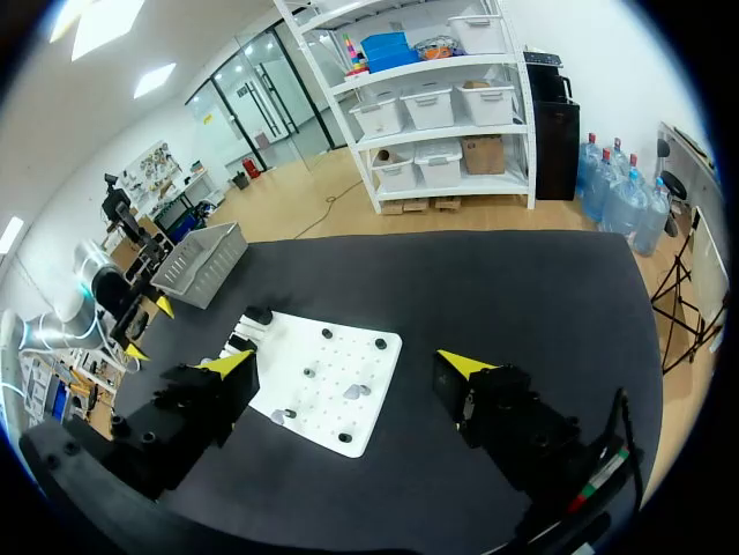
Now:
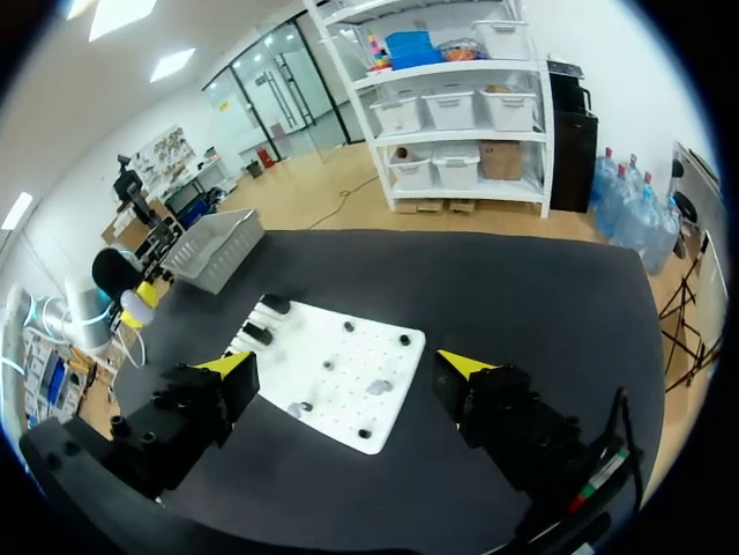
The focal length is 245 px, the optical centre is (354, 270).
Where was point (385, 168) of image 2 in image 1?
[368, 171]
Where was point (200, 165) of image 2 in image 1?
[186, 180]
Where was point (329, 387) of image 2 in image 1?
[310, 394]
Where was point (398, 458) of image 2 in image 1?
[382, 461]
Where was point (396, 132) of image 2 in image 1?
[377, 135]
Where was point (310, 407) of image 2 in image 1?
[293, 414]
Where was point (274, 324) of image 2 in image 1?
[257, 335]
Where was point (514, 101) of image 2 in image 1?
[493, 95]
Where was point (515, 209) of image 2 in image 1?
[502, 203]
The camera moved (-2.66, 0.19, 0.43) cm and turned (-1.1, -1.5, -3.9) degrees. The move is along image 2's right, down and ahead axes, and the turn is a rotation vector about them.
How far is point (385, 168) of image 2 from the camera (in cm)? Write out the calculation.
Match in image 1: (368, 171)
Lens distortion: small
Without the rotation = (368, 171) rotated by (1.1, 1.5, 3.9) degrees = (382, 167)
Parallax in x = 382 - 385 = -3 px, too small to triangulate
Depth by eye ≈ 161.9 cm
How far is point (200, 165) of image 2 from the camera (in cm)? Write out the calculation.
Match in image 1: (186, 180)
Lens distortion: too large to triangulate
Depth by eye ≈ 364.8 cm
